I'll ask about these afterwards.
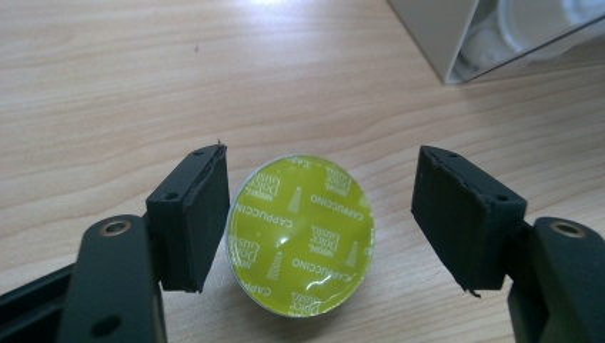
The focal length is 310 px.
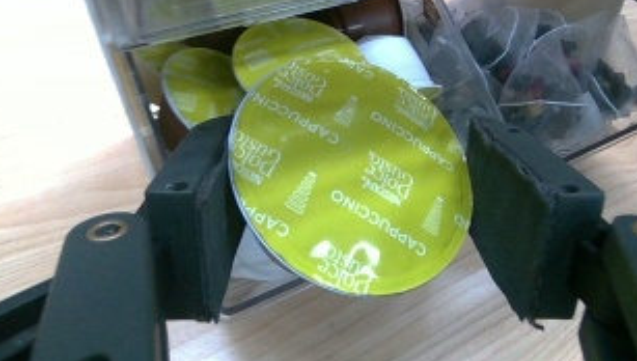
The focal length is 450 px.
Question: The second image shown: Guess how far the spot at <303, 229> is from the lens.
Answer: 7.6 cm

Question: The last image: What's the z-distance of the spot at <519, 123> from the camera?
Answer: 20.7 cm

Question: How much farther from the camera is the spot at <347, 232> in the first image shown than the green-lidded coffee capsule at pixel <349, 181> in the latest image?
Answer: 2.6 cm

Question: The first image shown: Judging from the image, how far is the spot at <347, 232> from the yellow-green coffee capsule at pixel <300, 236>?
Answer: 1.7 cm

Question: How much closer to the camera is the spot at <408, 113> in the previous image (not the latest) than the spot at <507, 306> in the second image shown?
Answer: 4.3 cm

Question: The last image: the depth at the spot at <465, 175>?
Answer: 8.9 cm

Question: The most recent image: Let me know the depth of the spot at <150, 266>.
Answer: 6.4 cm

